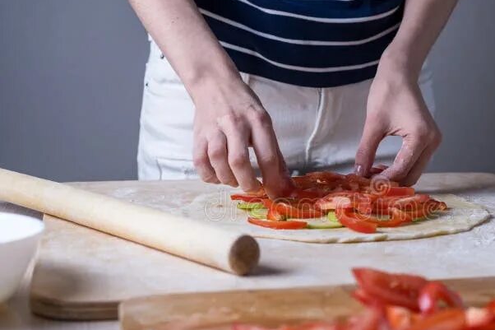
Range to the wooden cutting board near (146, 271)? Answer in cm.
114.5 centimeters
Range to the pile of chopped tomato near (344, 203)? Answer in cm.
134.1 centimeters
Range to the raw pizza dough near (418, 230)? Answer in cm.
130.6 centimeters
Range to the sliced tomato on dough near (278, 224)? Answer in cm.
130.9 centimeters
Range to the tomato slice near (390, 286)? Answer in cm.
102.7 centimeters
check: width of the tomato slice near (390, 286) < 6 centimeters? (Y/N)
Y
